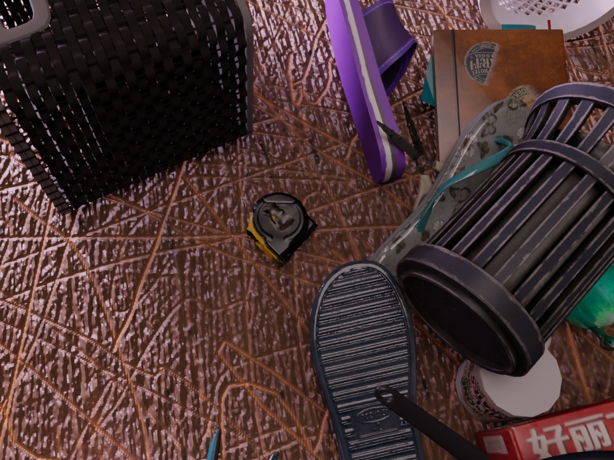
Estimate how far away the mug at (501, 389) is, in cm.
61.0
